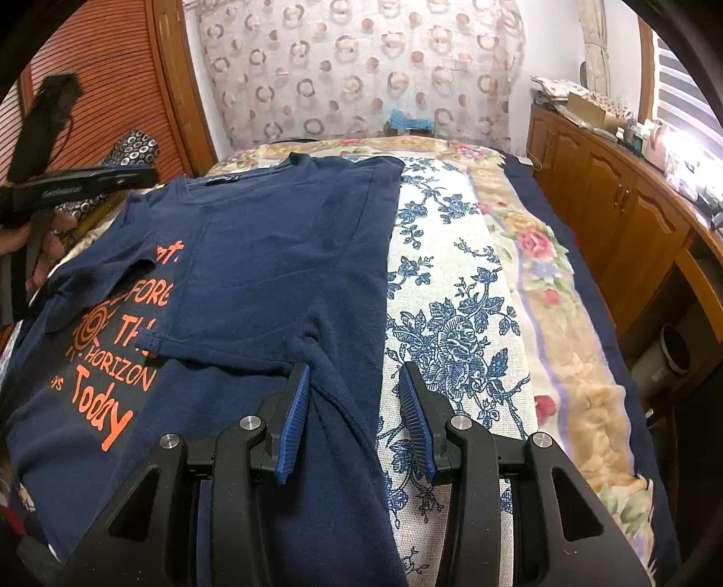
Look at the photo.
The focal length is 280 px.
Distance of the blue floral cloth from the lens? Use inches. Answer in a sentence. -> The blue floral cloth sits about 6.4 inches away.
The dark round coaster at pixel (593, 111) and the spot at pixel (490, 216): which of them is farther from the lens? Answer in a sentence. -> I can't find the dark round coaster in this picture.
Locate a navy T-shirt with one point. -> (271, 253)
